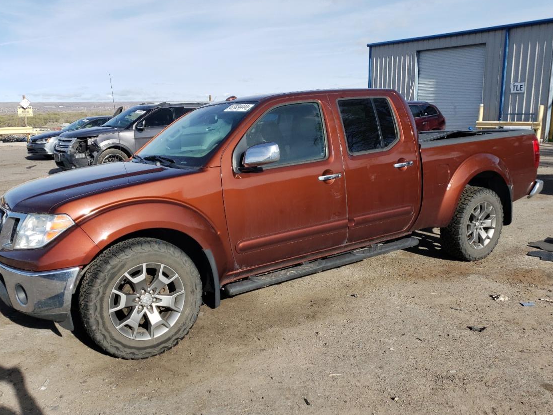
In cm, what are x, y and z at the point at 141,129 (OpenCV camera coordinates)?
(-316, -183, 1177)

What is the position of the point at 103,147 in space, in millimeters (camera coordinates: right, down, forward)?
(-3865, -1348, 11246)

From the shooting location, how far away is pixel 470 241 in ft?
18.3

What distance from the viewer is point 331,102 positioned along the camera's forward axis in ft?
15.2

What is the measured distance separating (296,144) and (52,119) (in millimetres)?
73795

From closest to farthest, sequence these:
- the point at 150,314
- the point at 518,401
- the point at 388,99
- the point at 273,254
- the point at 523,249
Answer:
the point at 518,401, the point at 150,314, the point at 273,254, the point at 388,99, the point at 523,249

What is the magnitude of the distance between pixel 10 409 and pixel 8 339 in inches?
42.5

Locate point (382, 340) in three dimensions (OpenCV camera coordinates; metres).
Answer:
(0.80, 1.01, 3.82)

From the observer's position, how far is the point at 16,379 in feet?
11.0

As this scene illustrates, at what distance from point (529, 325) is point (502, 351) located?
0.59 m

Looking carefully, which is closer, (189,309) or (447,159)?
(189,309)

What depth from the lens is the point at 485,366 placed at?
340 centimetres

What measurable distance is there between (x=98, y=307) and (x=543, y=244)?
17.6ft

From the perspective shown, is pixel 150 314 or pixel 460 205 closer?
pixel 150 314

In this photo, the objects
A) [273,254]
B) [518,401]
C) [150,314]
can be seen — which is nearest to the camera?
[518,401]

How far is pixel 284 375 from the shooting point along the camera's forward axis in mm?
3357

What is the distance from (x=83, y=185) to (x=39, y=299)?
35.1 inches

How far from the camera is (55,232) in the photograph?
131 inches

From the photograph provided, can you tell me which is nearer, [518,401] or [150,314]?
[518,401]

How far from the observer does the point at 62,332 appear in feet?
13.5

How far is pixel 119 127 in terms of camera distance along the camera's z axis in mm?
11864

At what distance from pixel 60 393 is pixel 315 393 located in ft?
5.34

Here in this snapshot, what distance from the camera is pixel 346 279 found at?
5219 mm
